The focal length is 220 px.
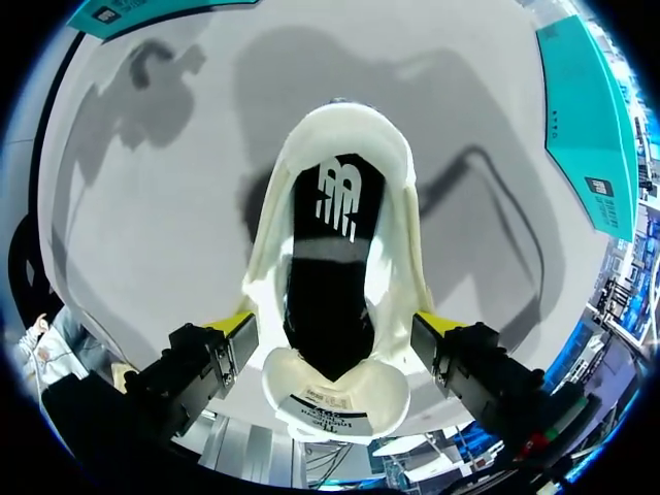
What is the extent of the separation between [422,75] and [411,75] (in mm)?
12

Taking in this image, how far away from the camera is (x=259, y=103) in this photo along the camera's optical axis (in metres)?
0.159

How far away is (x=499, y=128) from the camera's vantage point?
0.566 feet

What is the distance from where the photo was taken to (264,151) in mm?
171

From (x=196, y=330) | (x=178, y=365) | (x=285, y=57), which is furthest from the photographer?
(x=285, y=57)

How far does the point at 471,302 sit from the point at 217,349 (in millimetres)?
270

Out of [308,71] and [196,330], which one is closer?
[196,330]

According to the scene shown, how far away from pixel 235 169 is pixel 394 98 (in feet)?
0.513

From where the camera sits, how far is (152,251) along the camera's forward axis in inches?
7.27

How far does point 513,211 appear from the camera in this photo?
0.199m

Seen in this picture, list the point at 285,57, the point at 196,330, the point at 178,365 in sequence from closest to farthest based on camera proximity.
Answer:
1. the point at 178,365
2. the point at 196,330
3. the point at 285,57

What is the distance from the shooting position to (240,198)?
18.0 cm

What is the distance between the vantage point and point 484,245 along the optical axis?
0.207m

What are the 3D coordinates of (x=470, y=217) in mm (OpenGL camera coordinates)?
(142, 22, -197)

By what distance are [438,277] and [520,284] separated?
16.1 centimetres

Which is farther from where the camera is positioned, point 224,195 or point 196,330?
point 224,195

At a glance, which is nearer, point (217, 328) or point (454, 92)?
point (217, 328)

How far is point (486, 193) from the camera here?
19.1 cm

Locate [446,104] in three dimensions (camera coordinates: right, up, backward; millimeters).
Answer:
(109, 132, -166)

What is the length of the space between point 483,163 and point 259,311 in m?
0.243

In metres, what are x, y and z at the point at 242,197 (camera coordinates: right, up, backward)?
(-0.082, 0.036, -0.180)

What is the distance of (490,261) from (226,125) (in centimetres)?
31.6

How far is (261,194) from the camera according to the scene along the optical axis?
0.180 metres
